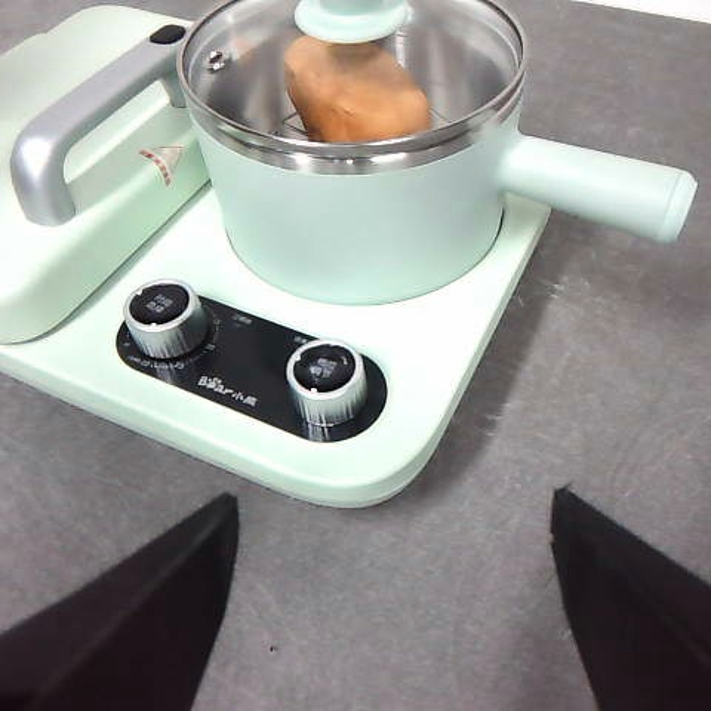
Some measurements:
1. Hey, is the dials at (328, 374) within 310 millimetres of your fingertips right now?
yes
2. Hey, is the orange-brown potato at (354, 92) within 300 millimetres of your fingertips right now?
yes
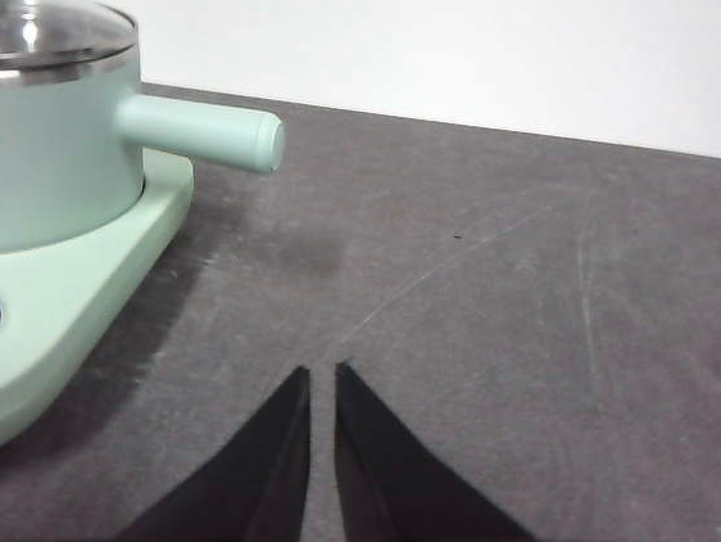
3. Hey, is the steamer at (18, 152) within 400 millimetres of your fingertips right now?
yes
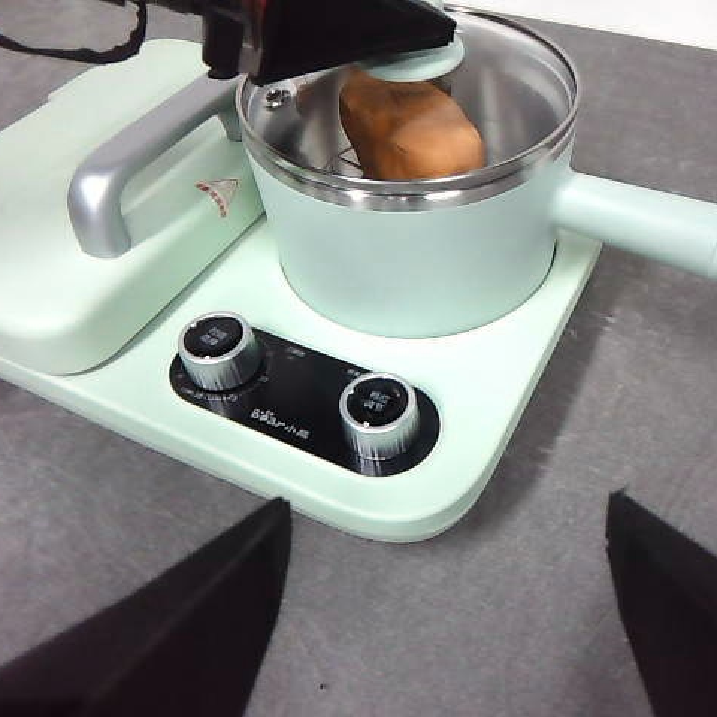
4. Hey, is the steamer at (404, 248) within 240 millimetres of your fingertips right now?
yes
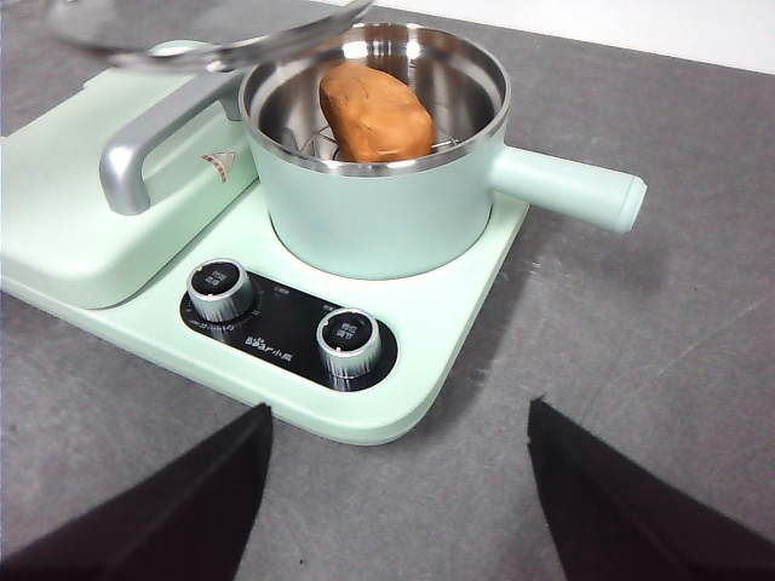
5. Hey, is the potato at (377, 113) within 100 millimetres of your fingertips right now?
no
